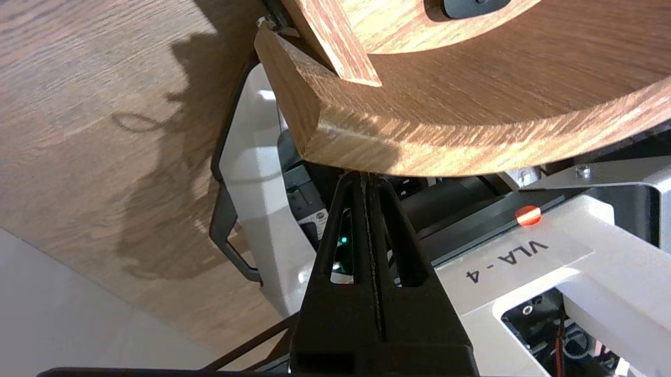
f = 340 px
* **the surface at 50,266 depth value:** 74.7 centimeters.
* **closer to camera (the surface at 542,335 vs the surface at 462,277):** The surface at 462,277.
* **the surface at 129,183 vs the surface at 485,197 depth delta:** 33.4 centimeters.
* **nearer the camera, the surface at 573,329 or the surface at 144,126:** The surface at 573,329.
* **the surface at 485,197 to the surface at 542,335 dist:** 15.0 centimeters.
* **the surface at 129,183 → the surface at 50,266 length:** 27.8 centimeters.
